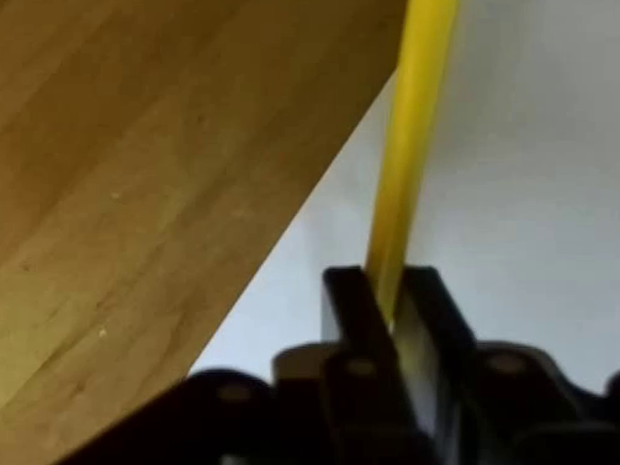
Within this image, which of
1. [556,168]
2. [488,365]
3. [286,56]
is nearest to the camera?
[488,365]

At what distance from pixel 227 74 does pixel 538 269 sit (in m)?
0.099

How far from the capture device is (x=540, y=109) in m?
0.227

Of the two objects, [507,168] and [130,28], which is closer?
[507,168]

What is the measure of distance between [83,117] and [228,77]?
0.145 feet

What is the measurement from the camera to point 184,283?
0.756 feet

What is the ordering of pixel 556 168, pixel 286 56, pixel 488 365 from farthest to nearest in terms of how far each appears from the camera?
pixel 286 56, pixel 556 168, pixel 488 365

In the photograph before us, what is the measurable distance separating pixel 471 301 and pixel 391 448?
0.376 feet

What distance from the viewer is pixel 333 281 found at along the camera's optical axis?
0.167 m

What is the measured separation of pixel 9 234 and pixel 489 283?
0.130 metres

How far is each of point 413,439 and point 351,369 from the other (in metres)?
0.025

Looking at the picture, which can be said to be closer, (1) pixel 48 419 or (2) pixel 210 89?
(1) pixel 48 419

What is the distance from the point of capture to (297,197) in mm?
232

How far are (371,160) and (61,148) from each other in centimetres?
8.9

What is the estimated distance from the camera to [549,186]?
8.65 inches

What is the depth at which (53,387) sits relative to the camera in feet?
0.748

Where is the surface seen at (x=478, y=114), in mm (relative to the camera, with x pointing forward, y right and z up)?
(230, 42, 30)

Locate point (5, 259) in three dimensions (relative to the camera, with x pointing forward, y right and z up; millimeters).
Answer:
(244, -84, -8)

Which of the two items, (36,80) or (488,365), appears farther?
(36,80)

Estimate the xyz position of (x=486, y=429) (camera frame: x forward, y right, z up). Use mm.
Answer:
(122, 23, -26)

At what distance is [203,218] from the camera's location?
236 mm

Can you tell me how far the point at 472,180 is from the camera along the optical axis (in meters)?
0.224

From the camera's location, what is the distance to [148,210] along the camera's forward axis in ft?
0.788
